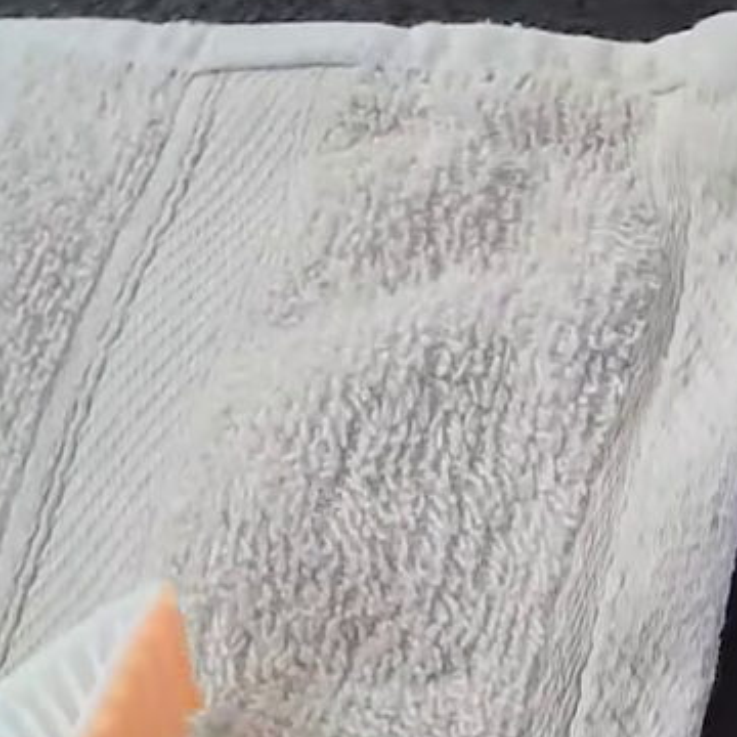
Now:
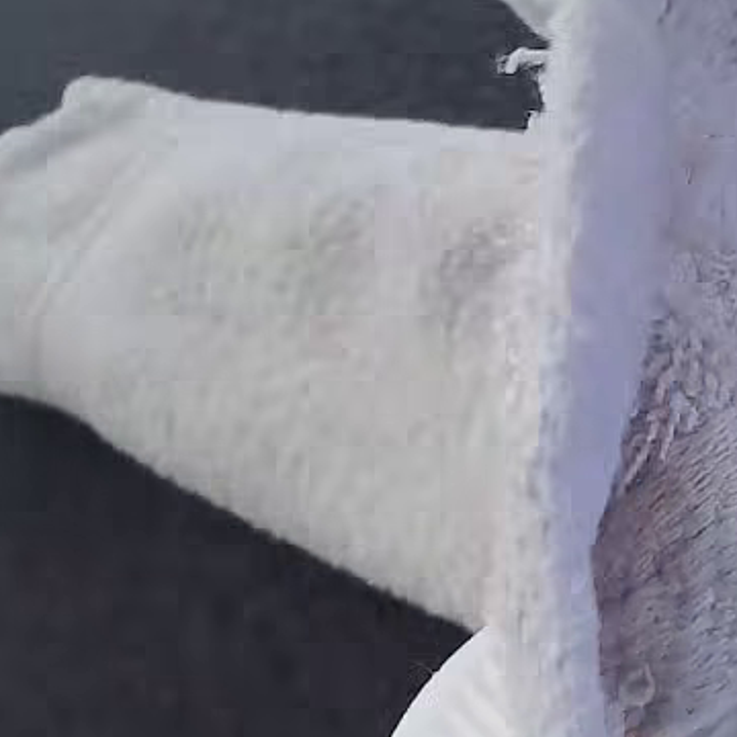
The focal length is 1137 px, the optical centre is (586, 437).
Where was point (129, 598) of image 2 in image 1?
out of view
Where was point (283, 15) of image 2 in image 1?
out of view
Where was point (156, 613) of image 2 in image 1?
out of view
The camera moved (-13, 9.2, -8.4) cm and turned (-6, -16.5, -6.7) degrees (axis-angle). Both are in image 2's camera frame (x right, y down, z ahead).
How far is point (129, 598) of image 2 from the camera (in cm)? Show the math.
In image 1: out of view, so can't triangulate
Estimated depth ≈ 26.8 cm
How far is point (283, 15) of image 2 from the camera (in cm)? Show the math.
In image 1: out of view, so can't triangulate
Estimated depth ≈ 29.9 cm
